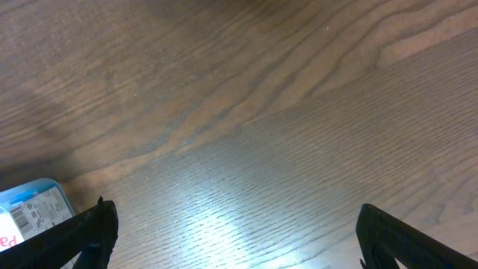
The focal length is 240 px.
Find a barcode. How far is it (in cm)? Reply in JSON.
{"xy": [17, 213], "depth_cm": 20.7}
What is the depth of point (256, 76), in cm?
24.2
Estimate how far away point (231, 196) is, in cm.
25.9
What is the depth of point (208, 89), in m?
0.24
